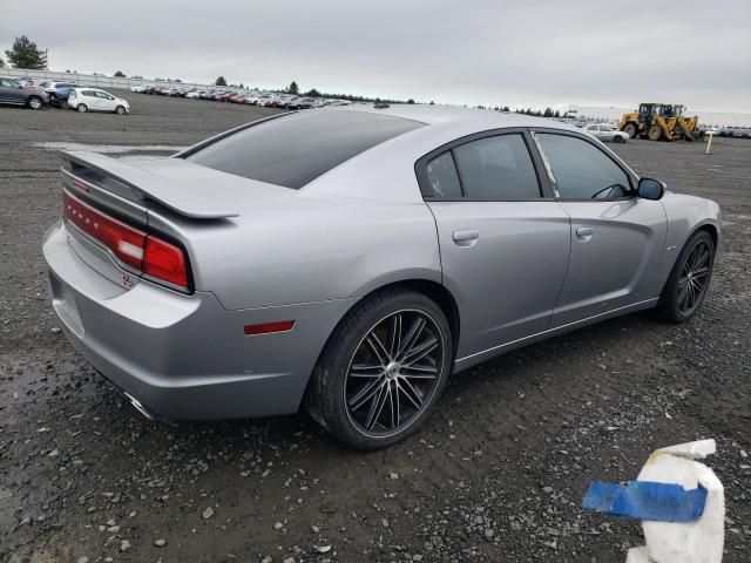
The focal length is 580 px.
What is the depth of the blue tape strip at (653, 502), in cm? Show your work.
Edge pixels: (584, 496), (706, 505)
Real size ≈ 29.0 cm
Apparent size = √((706 − 584)² + (505 − 496)²) = 122 px
Depth = focal length × real size / apparent size = 580 × 29.0 / 122 = 137.9 cm
